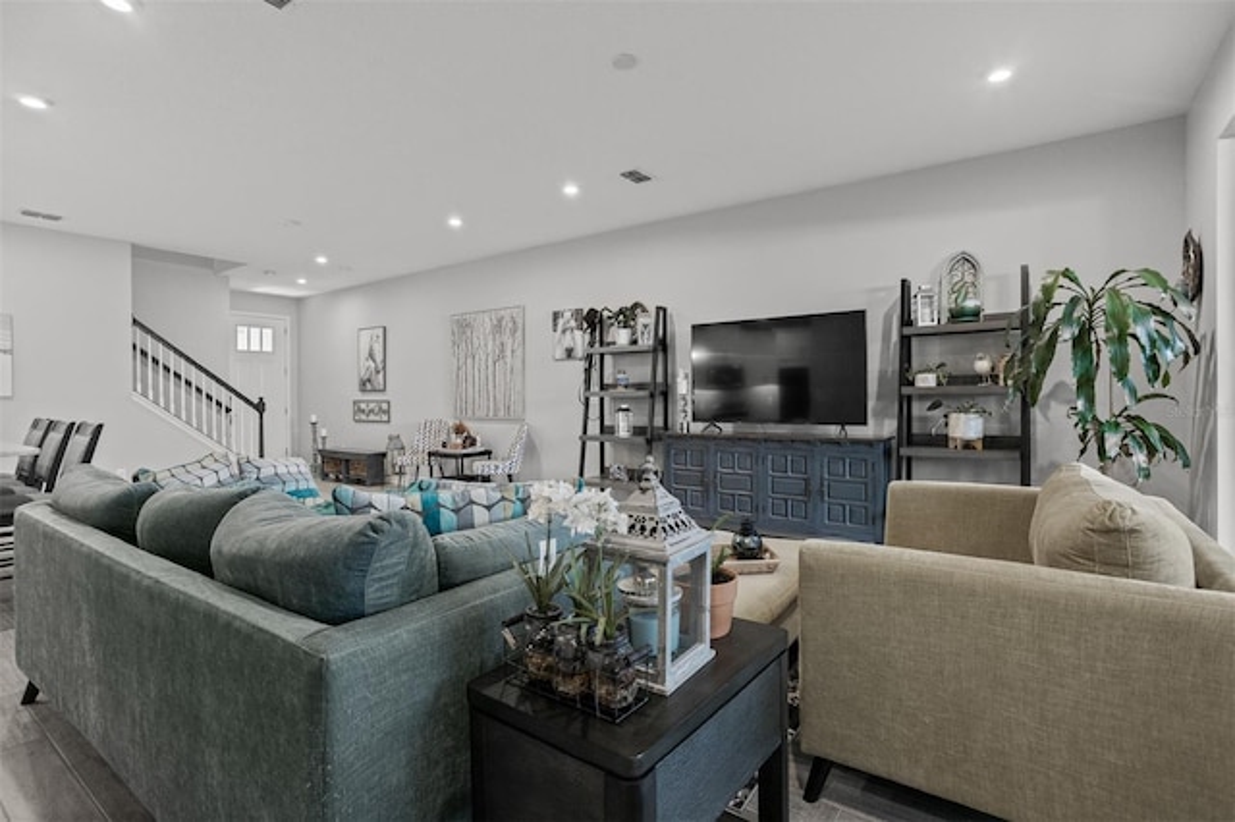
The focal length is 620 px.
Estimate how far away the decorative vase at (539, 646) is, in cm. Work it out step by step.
Edges: (556, 608), (542, 685)
True span ≈ 15.1 cm
Span in the image = √((556 - 542)² + (685 - 608)²) = 78 px
Distance from the camera = focal length · true span / span in the image = 620 · 15.1 / 78 = 120.0 cm
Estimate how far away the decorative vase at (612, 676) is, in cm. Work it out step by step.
Edges: (604, 638), (617, 714)
True span ≈ 13.5 cm
Span in the image = √((617 - 604)² + (714 - 638)²) = 77 px
Distance from the camera = focal length · true span / span in the image = 620 · 13.5 / 77 = 108.7 cm
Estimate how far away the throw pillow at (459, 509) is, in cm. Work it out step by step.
Edges: (406, 504), (528, 504)
True span ≈ 32.8 cm
Span in the image = 528 - 406 = 122 px
Distance from the camera = focal length · true span / span in the image = 620 · 32.8 / 122 = 166.7 cm
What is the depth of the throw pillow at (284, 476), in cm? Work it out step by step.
Edges: (238, 463), (319, 491)
True span ≈ 37.2 cm
Span in the image = √((319 - 238)² + (491 - 463)²) = 86 px
Distance from the camera = focal length · true span / span in the image = 620 · 37.2 / 86 = 268.2 cm
